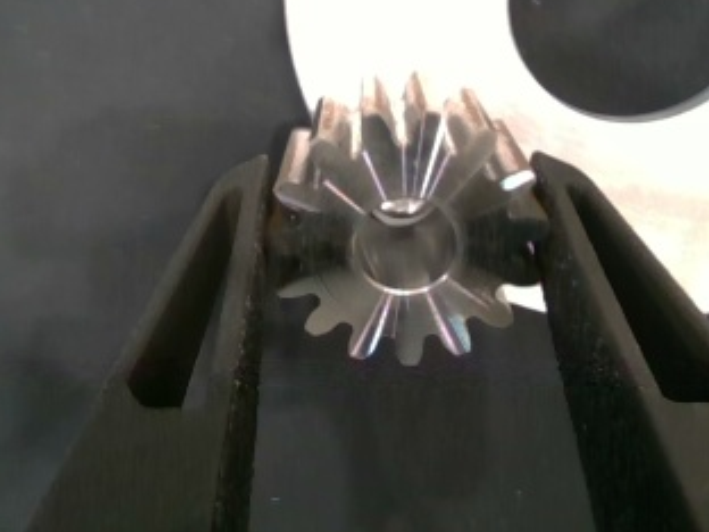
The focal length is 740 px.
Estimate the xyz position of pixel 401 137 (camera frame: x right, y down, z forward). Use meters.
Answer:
(0.007, -0.019, 0.108)

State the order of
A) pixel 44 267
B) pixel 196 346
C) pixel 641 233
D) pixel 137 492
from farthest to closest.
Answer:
pixel 44 267 > pixel 641 233 > pixel 196 346 > pixel 137 492

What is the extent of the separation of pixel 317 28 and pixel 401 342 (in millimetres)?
68

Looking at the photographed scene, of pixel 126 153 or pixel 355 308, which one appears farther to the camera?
pixel 126 153

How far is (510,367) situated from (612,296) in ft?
0.288

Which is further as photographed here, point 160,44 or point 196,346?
point 160,44

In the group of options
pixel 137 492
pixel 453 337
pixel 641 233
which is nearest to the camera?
pixel 137 492

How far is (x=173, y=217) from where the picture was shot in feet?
0.576

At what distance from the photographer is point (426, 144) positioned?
10.7 centimetres

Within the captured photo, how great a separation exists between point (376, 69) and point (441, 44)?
1.4 centimetres

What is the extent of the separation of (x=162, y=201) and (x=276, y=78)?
0.041 meters

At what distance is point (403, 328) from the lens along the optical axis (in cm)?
11.5

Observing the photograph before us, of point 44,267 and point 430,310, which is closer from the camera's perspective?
point 430,310

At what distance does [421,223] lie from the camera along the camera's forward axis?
11.0 cm

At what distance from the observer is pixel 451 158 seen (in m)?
0.106

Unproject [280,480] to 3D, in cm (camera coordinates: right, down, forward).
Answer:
(-2.0, 5.6, 19.9)

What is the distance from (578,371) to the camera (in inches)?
3.94

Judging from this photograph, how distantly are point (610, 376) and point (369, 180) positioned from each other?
0.043 m

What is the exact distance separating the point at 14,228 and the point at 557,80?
135 millimetres

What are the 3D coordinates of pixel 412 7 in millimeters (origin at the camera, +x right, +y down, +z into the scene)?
(11, -51, 143)

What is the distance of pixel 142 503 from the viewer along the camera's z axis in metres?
0.069

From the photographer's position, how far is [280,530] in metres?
0.205

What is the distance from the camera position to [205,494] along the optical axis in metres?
0.070
